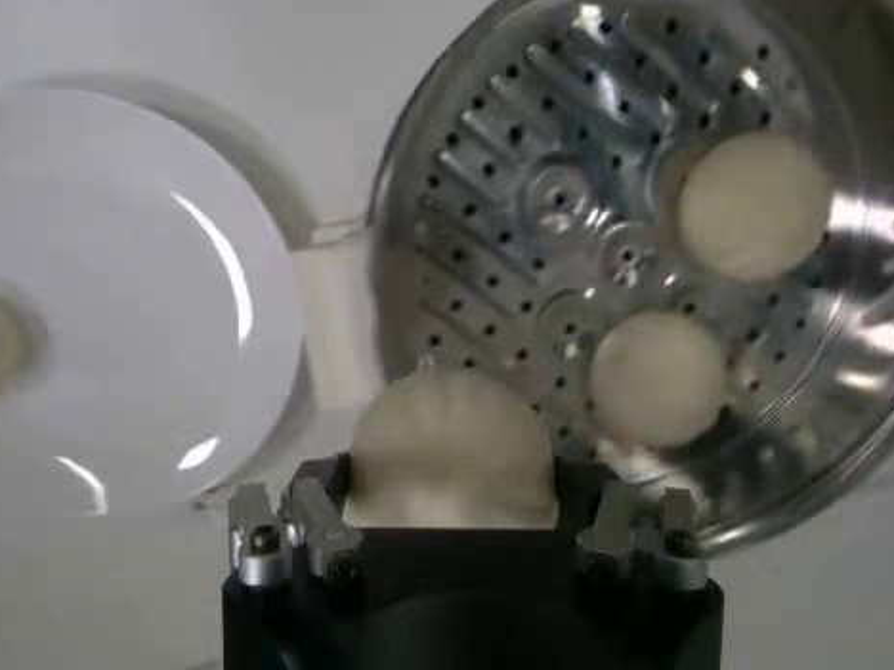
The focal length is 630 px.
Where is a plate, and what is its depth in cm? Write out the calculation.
Location: (60, 203)
Opposite edges: (75, 92), (75, 512)
Apparent size = 512 - 92 = 420 px
Physical size ≈ 32.5 cm
Distance from the camera = focal length × physical size / apparent size = 630 × 32.5 / 420 = 48.8 cm
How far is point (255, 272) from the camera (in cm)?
45.9
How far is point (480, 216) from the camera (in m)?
0.337
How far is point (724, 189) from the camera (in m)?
0.319
